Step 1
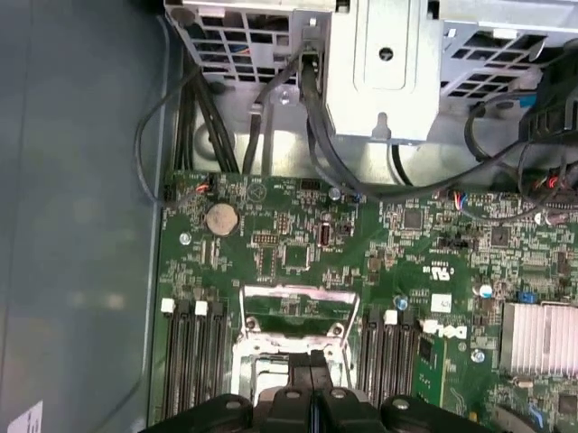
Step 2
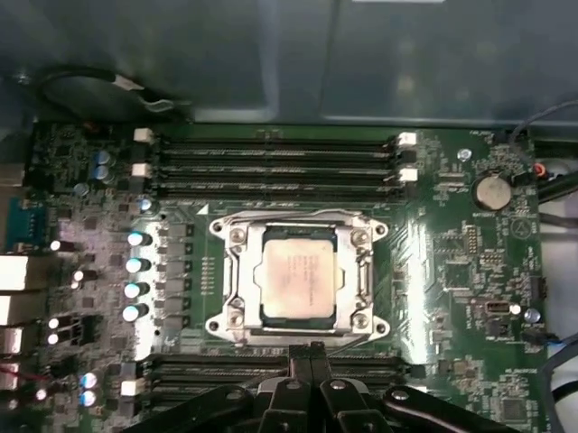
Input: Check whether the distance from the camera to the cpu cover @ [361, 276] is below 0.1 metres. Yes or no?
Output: no
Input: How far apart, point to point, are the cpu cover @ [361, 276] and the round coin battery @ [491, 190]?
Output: 0.091 metres
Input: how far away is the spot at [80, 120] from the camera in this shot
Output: 0.195 metres
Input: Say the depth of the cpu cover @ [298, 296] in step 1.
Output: 0.231 metres
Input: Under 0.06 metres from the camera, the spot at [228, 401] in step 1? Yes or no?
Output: no
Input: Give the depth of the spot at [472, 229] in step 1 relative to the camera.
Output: 0.232 metres
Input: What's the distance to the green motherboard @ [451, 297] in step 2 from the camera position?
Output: 0.205 metres
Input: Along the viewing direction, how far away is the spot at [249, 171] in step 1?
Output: 0.244 metres
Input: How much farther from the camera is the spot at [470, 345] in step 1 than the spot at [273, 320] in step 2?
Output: 0.032 metres
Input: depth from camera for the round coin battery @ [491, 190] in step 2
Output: 0.206 metres
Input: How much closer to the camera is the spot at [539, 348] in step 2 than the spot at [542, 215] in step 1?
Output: 0.031 metres
